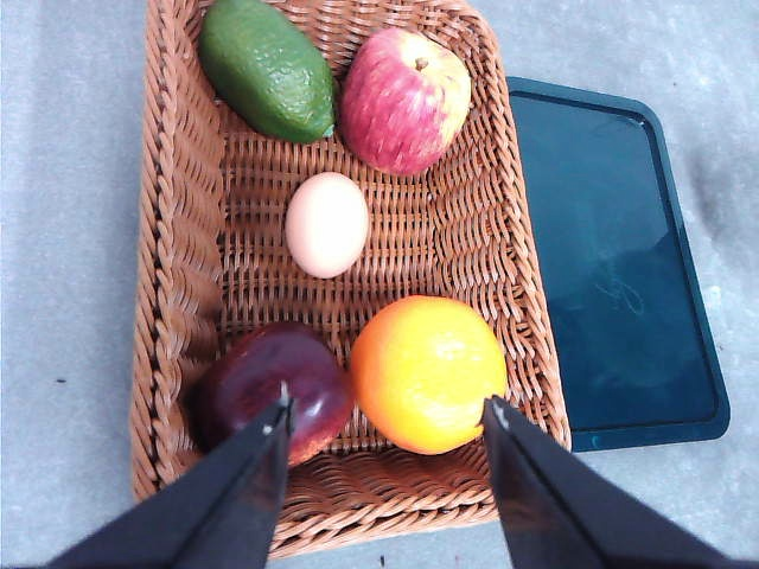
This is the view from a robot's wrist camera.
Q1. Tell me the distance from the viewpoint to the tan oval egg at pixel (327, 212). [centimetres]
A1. 27.3 centimetres

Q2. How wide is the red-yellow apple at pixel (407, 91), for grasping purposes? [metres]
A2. 0.067 metres

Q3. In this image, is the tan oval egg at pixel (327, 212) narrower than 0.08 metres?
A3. yes

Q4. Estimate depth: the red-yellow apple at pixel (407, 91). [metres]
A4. 0.276 metres

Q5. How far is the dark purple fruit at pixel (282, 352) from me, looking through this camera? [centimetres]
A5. 22.4 centimetres

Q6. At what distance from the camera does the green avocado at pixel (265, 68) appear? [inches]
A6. 10.7 inches

